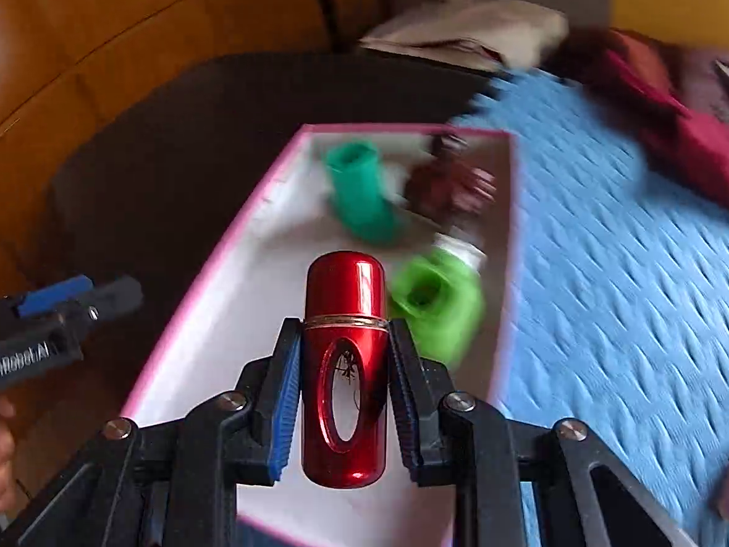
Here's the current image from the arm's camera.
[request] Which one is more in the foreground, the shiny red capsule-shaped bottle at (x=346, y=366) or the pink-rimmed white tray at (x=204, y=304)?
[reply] The shiny red capsule-shaped bottle is nearer the lens.
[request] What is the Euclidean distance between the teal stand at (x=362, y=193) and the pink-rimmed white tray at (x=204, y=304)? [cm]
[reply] Somewhere around 13.1 cm.
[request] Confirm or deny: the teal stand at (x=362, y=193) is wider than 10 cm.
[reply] no
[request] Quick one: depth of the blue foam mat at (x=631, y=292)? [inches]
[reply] 7.5 in from the camera.
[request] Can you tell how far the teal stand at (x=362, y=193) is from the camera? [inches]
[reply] Close to 10.0 in.
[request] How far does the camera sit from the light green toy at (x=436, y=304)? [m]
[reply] About 0.180 m.
